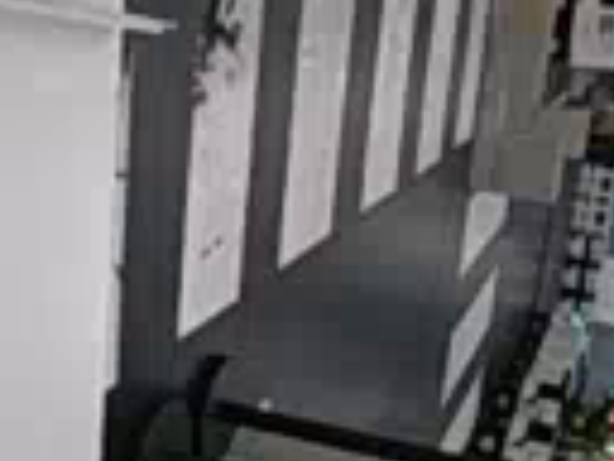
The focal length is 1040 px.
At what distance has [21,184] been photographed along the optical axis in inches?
23.45

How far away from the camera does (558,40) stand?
9.12 m

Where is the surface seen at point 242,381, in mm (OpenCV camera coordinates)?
(-206, 477, 3295)

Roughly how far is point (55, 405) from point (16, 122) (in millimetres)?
196

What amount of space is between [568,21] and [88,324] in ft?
28.76

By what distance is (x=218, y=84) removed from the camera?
8.904 ft

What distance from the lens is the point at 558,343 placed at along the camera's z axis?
12.47m

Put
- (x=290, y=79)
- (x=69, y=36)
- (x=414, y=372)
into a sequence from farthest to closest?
(x=414, y=372)
(x=290, y=79)
(x=69, y=36)

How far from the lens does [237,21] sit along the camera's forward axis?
2.75 m

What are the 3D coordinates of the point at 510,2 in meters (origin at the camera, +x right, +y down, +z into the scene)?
(1.315, -1.478, 6.748)

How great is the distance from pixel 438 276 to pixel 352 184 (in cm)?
238.7

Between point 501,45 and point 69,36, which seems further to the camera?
point 501,45

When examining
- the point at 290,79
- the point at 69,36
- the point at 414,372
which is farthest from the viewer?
the point at 414,372

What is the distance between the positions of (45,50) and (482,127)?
6.34 meters

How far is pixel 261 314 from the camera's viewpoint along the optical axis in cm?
334.8

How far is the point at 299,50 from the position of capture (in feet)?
10.64

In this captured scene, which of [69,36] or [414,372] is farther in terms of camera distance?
[414,372]

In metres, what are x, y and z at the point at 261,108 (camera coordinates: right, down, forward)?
(-0.133, -0.355, 3.013)

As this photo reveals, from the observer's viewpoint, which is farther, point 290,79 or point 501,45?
point 501,45

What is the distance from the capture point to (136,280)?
246.3 centimetres

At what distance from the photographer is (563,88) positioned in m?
9.49

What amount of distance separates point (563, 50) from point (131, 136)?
7.34 meters

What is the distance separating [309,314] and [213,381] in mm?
958
